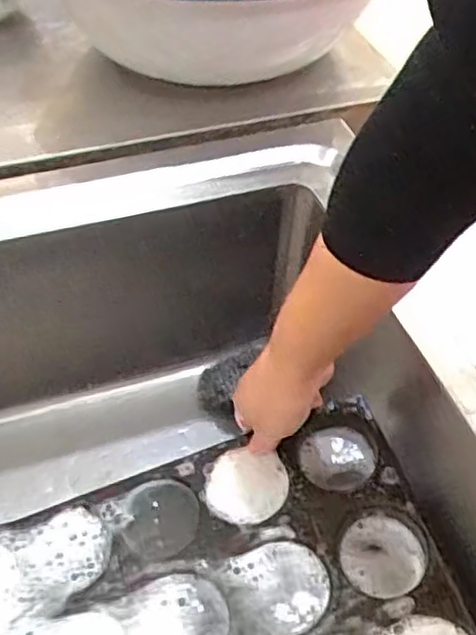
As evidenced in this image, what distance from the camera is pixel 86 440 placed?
0.761 m

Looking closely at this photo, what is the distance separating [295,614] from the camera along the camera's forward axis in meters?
0.514

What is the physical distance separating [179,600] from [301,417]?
0.168 m

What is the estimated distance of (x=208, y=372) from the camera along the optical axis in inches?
29.47

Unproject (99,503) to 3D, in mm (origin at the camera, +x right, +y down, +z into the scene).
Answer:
(-119, 158, 590)

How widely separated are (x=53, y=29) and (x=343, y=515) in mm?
626

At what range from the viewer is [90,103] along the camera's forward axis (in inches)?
26.70

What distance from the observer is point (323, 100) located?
0.715m

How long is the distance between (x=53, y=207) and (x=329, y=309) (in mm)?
278

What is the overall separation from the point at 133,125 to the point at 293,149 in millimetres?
160

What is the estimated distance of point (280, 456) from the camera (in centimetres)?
58.4

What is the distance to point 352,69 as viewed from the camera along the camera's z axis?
2.461 ft

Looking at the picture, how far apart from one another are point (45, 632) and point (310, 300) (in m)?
0.327

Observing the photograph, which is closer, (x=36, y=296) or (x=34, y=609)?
(x=34, y=609)

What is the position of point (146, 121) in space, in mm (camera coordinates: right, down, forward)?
(-91, -196, 668)

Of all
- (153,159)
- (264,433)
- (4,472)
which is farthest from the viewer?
(4,472)

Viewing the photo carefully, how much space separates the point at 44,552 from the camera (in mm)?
569

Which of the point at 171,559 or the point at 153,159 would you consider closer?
the point at 171,559

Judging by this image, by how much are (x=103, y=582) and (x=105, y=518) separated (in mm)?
49

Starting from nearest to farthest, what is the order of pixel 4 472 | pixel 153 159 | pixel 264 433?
pixel 264 433
pixel 153 159
pixel 4 472

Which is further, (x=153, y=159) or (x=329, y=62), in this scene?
(x=329, y=62)

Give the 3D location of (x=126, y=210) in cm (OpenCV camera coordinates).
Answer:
(-10.1, -9.7, 61.1)

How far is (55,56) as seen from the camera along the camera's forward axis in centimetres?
74.4
